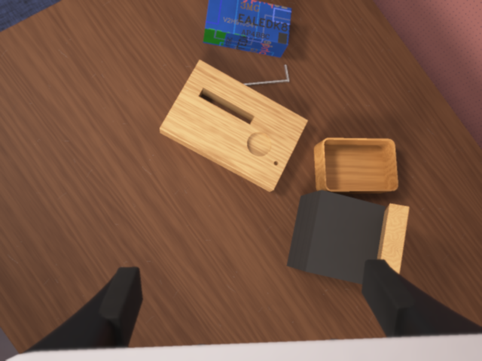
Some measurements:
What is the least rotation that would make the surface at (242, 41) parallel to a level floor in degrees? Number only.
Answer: 90
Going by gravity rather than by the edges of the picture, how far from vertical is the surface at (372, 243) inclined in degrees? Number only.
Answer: 90
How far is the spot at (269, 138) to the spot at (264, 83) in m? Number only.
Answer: 0.074
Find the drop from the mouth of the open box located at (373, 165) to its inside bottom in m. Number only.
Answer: 0.026
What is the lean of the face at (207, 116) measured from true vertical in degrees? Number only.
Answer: 90
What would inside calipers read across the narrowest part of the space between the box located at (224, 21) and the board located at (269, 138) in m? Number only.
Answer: 0.030
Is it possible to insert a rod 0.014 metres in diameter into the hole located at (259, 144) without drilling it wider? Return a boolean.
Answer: true
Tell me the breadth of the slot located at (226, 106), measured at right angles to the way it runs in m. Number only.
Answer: 0.012
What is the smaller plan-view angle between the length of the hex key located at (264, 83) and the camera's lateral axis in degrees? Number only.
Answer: 9
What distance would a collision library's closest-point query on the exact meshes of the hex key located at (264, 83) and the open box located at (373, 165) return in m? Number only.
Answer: 0.083
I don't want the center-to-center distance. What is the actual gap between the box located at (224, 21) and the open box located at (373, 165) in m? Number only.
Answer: 0.115
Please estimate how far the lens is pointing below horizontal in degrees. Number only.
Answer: 78
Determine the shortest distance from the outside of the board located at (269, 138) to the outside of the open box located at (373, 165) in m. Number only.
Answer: 0.025
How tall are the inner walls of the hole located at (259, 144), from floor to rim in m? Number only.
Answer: 0.005
